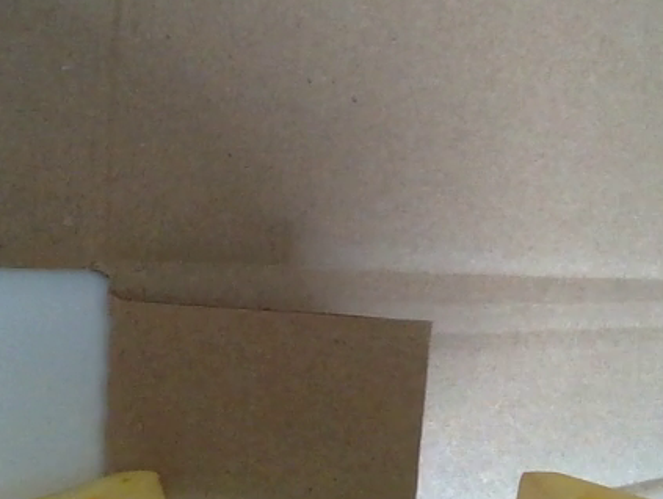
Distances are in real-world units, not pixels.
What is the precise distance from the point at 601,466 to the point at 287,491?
9.7cm

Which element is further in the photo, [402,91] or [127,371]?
[402,91]

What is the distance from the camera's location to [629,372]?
0.501ft

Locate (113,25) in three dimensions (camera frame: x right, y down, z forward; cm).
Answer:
(-3.1, -3.2, 9.0)

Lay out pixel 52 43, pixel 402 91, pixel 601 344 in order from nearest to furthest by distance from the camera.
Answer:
pixel 52 43 < pixel 402 91 < pixel 601 344

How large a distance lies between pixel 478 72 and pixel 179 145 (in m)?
0.061

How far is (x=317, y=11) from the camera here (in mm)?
105

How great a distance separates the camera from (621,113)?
0.469ft

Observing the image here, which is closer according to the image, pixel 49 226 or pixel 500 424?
pixel 49 226

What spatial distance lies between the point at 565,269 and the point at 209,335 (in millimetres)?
85

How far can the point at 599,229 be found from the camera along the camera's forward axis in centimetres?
14.3

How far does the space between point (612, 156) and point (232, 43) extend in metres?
0.092

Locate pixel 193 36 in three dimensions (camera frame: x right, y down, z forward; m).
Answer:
(-0.021, -0.032, 0.095)

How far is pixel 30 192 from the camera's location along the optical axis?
0.086 metres

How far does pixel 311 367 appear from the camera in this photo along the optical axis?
9.0 centimetres

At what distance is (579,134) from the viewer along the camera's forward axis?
0.137 m

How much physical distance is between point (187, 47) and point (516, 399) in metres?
0.098

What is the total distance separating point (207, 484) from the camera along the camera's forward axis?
0.297 ft

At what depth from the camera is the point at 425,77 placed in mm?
116

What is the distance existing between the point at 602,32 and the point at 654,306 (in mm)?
68

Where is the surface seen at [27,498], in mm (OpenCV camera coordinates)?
(-45, 36, 89)

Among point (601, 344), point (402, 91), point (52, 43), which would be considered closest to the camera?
point (52, 43)

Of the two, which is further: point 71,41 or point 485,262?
point 485,262
